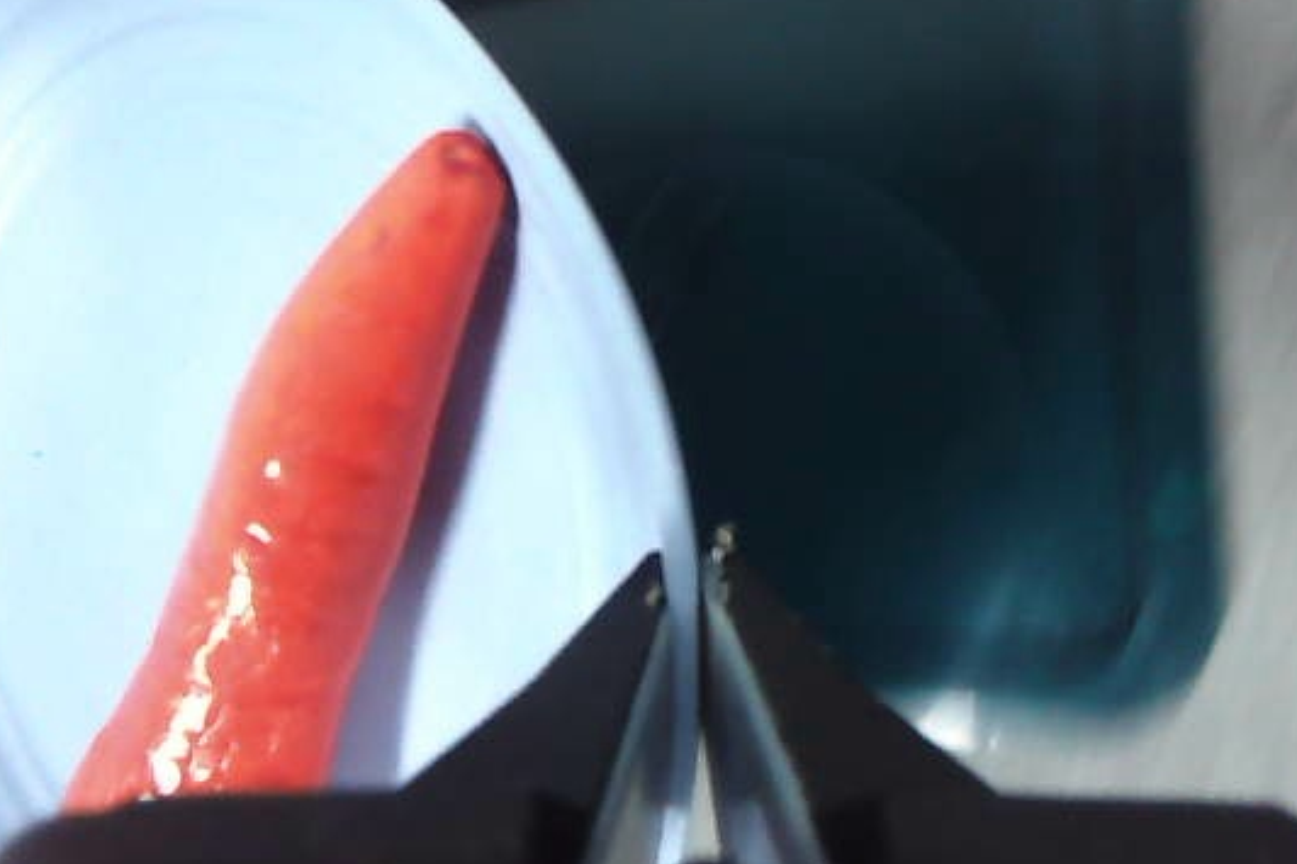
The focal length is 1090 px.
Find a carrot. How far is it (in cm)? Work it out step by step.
Location: (234, 702)
Endpoints: (222, 450), (405, 529)
Span in the image = √((405 - 222)² + (529 - 450)²) = 199 px
Physical span ≈ 2.9 cm
Depth = focal length × physical span / span in the image = 1090 × 2.9 / 199 = 15.9 cm
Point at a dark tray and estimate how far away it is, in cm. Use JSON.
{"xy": [860, 93], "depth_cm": 21.2}
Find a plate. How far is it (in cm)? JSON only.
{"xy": [164, 66], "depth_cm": 17.6}
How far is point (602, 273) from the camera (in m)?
0.143
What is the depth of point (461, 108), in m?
0.156
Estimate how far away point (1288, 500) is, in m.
0.187
